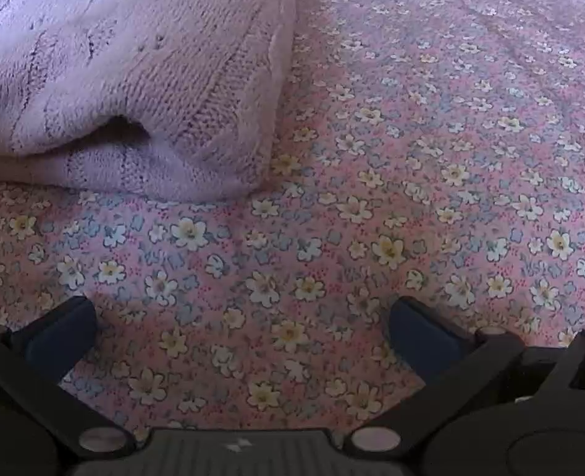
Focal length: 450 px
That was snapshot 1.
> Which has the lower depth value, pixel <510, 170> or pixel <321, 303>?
pixel <321, 303>
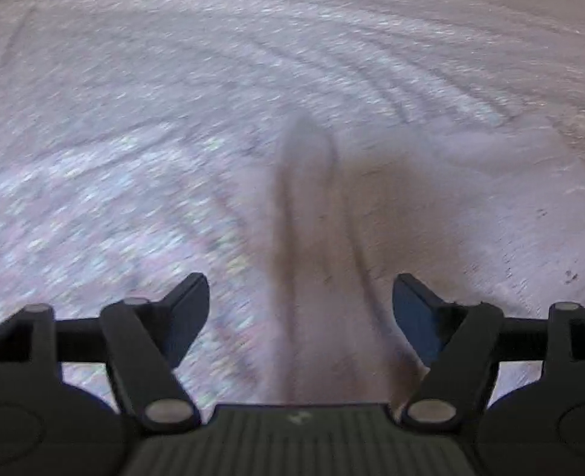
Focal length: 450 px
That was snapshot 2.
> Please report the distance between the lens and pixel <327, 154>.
0.333 meters
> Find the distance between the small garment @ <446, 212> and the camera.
0.306 meters
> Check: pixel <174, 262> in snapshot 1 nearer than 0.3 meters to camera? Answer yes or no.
yes
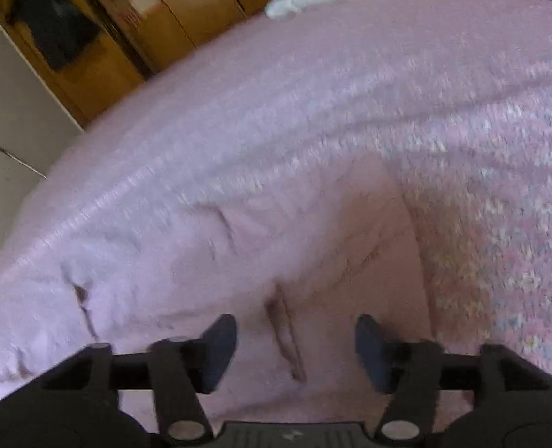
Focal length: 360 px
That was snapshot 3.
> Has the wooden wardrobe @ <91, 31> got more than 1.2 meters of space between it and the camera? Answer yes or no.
yes
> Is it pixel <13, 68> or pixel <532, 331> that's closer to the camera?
pixel <532, 331>
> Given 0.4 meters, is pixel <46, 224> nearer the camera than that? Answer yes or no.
no
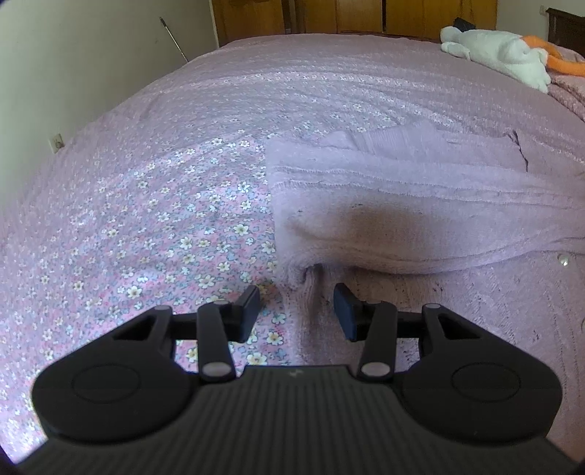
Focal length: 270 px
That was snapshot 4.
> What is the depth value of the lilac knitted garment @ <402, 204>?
0.197 meters
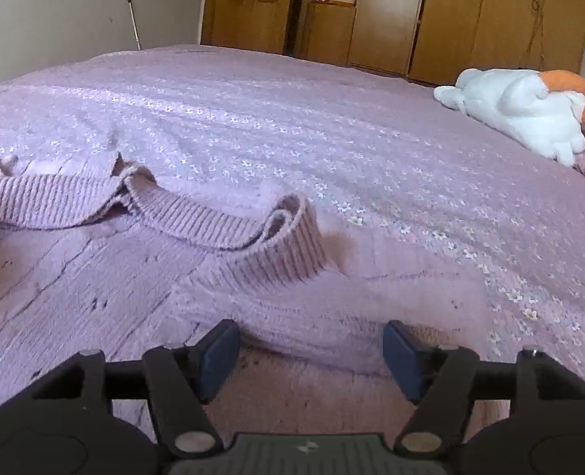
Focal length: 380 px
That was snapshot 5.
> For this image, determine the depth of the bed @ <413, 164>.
0.453 meters
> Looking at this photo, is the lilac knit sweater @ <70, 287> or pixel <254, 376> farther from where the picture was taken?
the lilac knit sweater @ <70, 287>
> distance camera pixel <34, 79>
0.687 meters
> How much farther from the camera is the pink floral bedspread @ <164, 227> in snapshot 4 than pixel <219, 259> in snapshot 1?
0.057 meters
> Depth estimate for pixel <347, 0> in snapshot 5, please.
2.300 meters
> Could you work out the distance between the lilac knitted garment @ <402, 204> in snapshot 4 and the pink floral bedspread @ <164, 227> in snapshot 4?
0.198 meters
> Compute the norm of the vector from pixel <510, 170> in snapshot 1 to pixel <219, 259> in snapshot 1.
0.126 meters
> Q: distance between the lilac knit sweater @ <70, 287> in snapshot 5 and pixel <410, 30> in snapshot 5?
2.588 meters
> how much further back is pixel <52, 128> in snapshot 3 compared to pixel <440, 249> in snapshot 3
2.471 meters
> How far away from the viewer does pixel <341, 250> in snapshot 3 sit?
0.215 meters
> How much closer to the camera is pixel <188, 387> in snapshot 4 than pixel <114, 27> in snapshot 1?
0.090 meters
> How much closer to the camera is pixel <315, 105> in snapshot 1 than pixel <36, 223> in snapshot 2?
0.081 meters
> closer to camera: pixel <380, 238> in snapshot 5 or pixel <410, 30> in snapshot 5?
pixel <380, 238> in snapshot 5
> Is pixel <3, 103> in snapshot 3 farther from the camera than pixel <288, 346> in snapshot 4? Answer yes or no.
yes
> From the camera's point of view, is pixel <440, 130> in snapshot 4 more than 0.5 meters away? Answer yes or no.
no
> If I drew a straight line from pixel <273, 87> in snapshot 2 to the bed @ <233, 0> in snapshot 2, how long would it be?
0.194 meters
